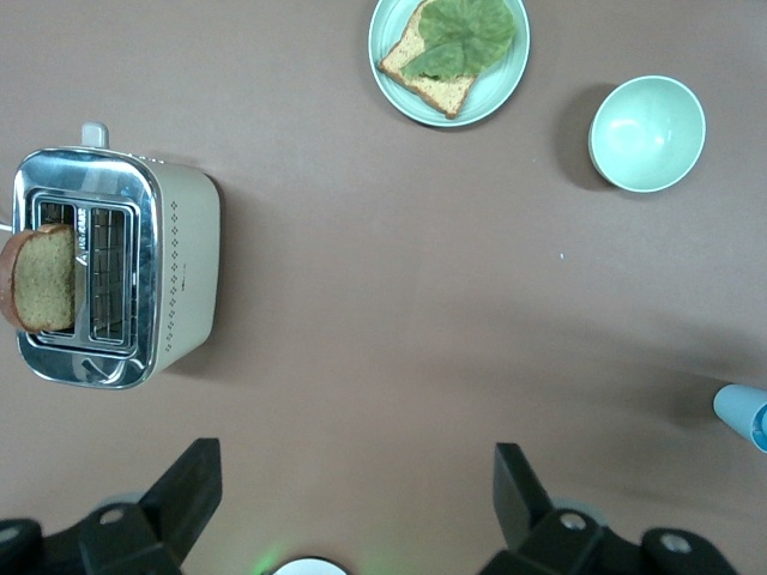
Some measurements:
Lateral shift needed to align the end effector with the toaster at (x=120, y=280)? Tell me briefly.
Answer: Should be 271 mm to the left.
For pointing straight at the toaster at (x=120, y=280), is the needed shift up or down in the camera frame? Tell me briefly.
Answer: Looks like up.
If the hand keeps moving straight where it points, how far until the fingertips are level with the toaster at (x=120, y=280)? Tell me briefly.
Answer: The toaster at (x=120, y=280) is 325 mm ahead.
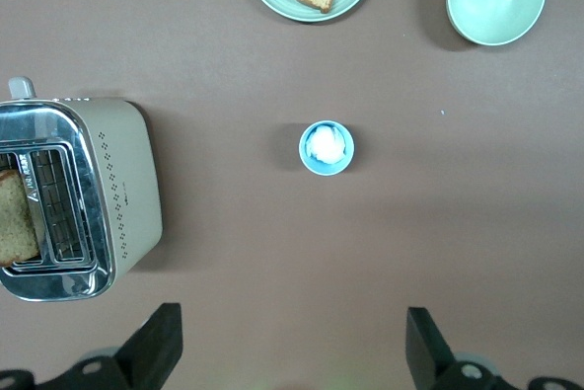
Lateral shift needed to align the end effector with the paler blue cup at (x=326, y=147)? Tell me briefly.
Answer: Should be 21 mm to the right.
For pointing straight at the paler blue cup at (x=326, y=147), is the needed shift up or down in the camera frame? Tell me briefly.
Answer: Looks like up.
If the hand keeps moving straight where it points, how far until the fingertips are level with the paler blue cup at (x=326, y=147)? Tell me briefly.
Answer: The paler blue cup at (x=326, y=147) is 434 mm ahead.
